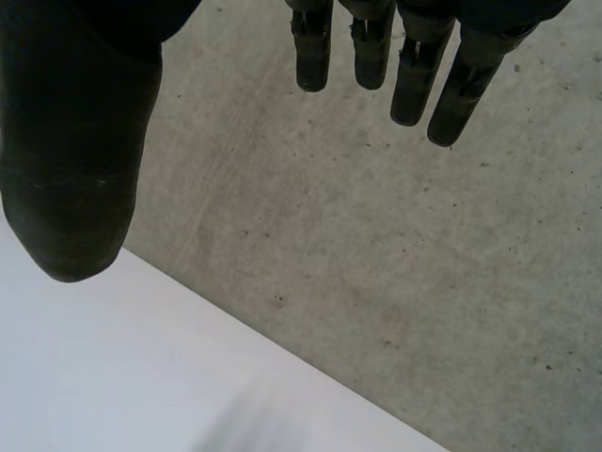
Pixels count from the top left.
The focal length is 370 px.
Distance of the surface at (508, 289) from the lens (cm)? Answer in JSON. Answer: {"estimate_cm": 59}
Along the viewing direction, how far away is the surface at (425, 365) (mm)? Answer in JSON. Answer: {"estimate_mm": 628}
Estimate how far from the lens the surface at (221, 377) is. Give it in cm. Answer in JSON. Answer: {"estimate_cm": 53}
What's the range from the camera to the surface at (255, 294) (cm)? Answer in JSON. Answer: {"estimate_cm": 69}
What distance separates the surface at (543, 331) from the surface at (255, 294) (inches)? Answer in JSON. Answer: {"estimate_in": 19}
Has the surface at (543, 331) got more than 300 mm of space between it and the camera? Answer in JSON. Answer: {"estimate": true}
